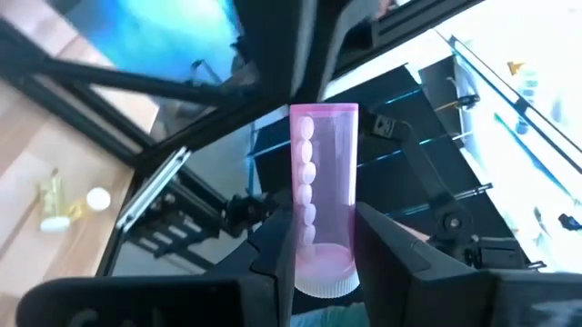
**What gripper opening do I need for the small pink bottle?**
0.8 in

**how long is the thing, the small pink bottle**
2.5 in

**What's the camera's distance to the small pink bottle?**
3.6 in

